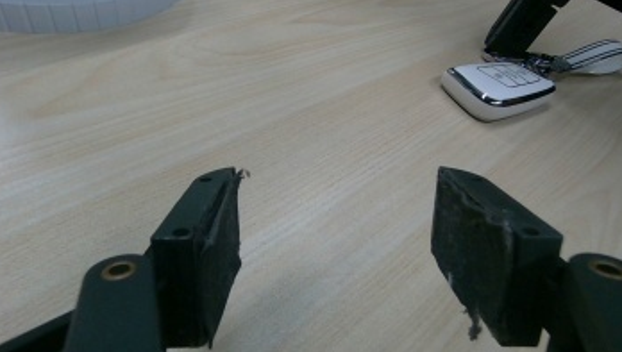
Q: Give me the range from the camera to the spot at pixel [61, 33]. In centimetres, please.
A: Maybe 19.7 cm.
Q: Give me the range from the camera to the fob at [499, 86]. In centimetres, please.
A: Maybe 22.7 cm.
Q: Give me the range from the camera to the spot at pixel [299, 342]. In centimetres, please.
A: Maybe 12.5 cm.
Q: Give me the range from the camera to the spot at pixel [379, 156]. In centimetres, please.
A: Maybe 19.0 cm.
Q: Give me the range from the camera to the spot at pixel [476, 215]. In centimetres, please.
A: Maybe 8.1 cm.
Q: Give me the range from the camera to the spot at pixel [501, 268]. In centimetres, please.
A: Maybe 7.3 cm.
Q: Of the spot at pixel [422, 349] and the spot at pixel [590, 174], which has the smaller depth?
A: The nearer one is the spot at pixel [422, 349].
